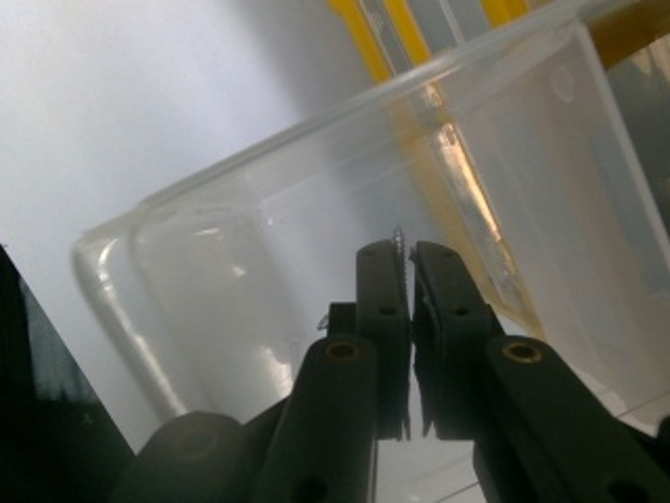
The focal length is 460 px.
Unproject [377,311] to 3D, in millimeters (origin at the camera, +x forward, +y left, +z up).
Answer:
(82, -8, -11)

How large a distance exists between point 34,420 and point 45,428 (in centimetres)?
1.2

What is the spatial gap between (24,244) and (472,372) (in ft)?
1.235

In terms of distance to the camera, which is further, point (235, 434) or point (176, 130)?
point (176, 130)

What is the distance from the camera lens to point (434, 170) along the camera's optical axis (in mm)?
327

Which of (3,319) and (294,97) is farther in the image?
(3,319)

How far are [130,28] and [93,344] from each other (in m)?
0.238

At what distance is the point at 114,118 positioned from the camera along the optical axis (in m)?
0.341

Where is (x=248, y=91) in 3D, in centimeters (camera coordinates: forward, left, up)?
(34.0, 6.3, 11.8)

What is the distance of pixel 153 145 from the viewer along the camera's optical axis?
344mm

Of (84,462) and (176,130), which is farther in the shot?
(84,462)

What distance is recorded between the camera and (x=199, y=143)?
34.4 cm

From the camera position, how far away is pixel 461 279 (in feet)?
0.292

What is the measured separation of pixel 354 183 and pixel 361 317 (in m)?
0.276

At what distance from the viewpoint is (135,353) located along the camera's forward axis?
36.4cm

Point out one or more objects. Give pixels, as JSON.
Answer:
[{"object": "small dark screw", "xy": [400, 250]}, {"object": "clear drawer", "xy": [361, 242]}]

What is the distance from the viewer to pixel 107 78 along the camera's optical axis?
0.338m

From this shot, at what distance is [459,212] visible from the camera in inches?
12.89
